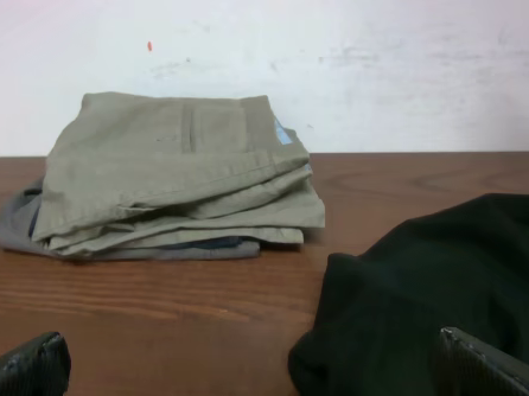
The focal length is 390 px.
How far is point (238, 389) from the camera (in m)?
0.27
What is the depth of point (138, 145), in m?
0.43
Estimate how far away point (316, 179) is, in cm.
53.5
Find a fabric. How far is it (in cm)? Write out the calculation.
Position in the image: (170, 165)
Endpoints: (46, 174), (310, 174)
Apparent size = 310 - 46 = 264 px
Actual size ≈ 25.9 cm
Distance from the camera = focal length · actual size / apparent size = 390 · 25.9 / 264 = 38.3 cm
